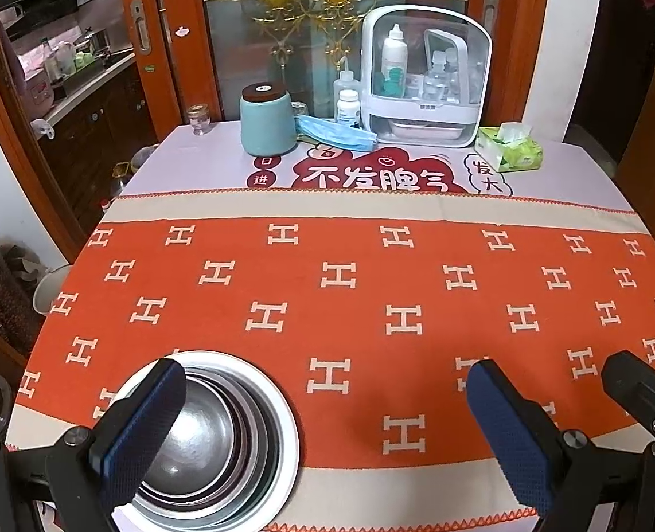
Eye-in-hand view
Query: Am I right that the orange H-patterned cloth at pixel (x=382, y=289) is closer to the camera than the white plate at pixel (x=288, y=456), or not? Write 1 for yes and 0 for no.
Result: 0
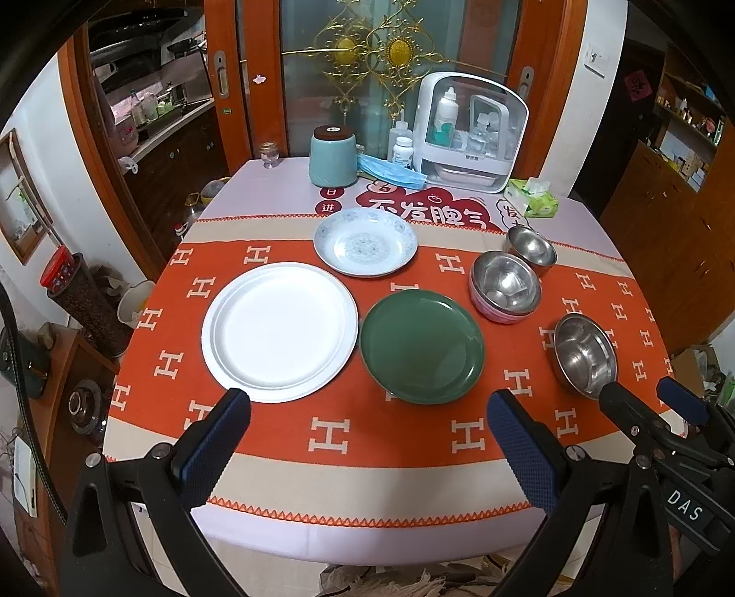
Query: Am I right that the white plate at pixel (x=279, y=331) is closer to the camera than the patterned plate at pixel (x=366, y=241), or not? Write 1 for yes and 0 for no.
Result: 1
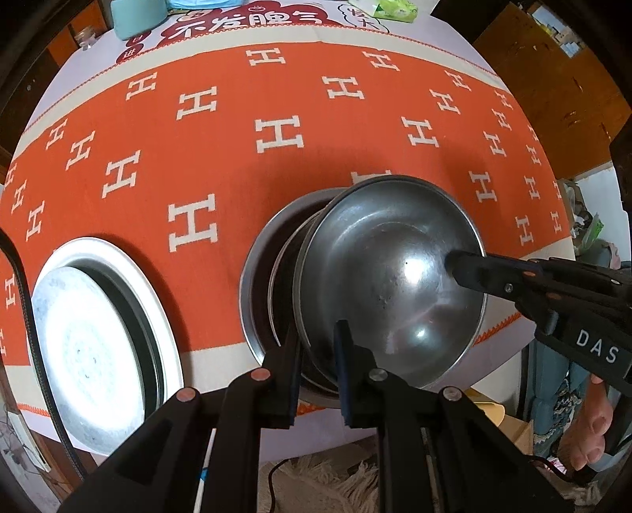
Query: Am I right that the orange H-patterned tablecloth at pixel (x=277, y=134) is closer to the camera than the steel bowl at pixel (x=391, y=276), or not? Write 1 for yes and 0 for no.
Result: 0
